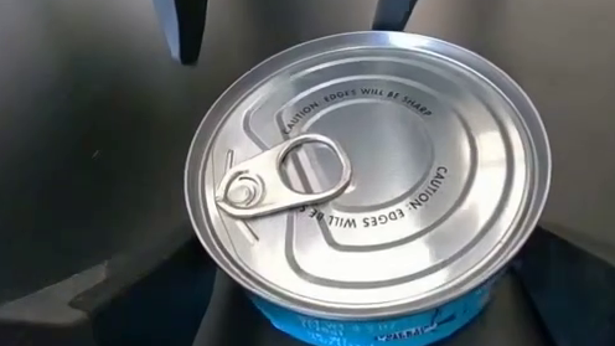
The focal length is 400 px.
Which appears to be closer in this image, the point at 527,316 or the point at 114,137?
the point at 527,316

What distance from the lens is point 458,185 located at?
76mm

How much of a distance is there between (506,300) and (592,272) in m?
0.03

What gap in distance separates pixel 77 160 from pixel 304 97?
0.12 m

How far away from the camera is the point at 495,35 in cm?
17.2

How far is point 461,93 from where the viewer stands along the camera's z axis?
0.09 metres

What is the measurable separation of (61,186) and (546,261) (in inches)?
6.44

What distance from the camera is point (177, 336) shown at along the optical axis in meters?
0.09

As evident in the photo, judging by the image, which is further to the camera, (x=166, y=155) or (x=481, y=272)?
(x=166, y=155)

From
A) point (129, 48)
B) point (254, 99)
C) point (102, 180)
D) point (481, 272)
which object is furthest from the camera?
point (129, 48)

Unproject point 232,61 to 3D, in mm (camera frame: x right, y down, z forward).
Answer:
(-34, -52, 186)

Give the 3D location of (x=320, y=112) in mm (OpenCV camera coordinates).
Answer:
(3, -14, 91)

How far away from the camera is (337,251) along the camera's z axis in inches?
2.90

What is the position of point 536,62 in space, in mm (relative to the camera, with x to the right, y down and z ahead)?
(94, -45, 157)

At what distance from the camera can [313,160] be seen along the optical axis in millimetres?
84

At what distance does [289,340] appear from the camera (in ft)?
0.36

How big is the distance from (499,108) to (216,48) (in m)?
0.15

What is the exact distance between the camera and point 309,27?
0.633ft

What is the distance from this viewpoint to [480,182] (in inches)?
2.96

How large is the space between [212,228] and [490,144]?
0.191ft

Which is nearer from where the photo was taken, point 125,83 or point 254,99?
point 254,99

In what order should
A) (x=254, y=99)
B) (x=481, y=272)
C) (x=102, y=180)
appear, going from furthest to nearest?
(x=102, y=180)
(x=254, y=99)
(x=481, y=272)

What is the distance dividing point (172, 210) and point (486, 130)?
0.11 m
